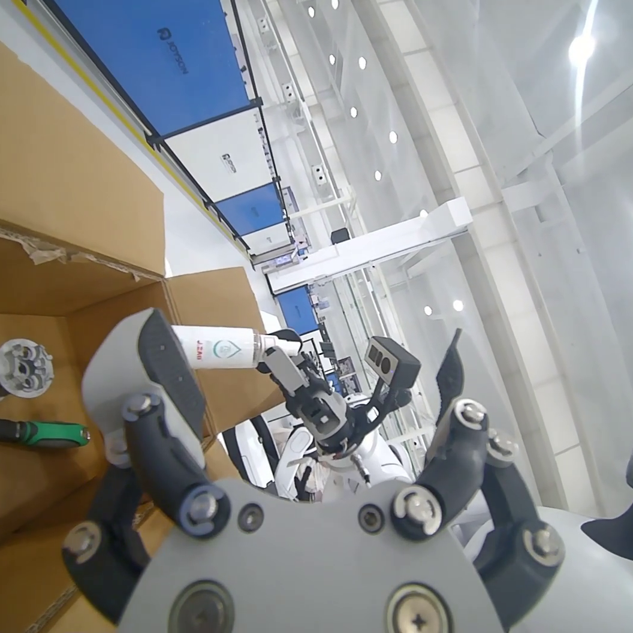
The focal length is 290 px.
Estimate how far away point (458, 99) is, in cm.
461.9
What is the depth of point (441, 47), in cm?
459.0
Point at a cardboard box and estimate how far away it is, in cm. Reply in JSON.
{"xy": [42, 229], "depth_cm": 20.4}
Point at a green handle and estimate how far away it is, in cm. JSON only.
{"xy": [33, 434], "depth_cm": 27.4}
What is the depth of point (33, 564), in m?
0.179
